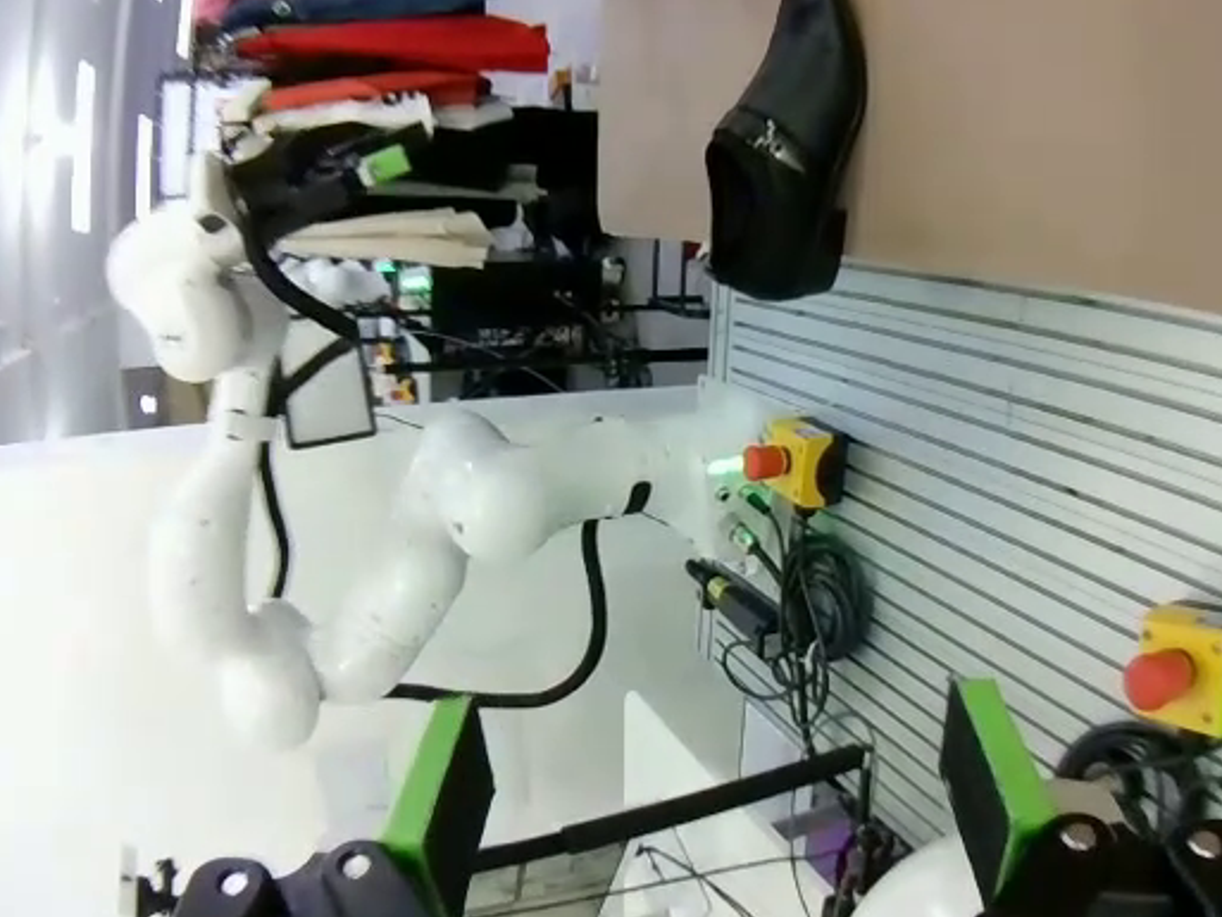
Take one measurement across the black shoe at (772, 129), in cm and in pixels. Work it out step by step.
Actual size: about 9.9 cm
Endpoints: (723, 121), (852, 142)
Size in pixels = sqrt((852 - 723)^2 + (142 - 121)^2) = 131 px
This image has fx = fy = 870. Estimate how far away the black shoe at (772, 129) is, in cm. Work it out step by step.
Depth = focal length * actual size / size in pixels = 870 * 9.9 / 131 = 65.7 cm
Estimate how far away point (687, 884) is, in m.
1.137
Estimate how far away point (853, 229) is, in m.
0.655
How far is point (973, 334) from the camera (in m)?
0.737
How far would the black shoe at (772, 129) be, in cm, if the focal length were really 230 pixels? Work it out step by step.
Depth = focal length * actual size / size in pixels = 230 * 9.9 / 131 = 17.4 cm
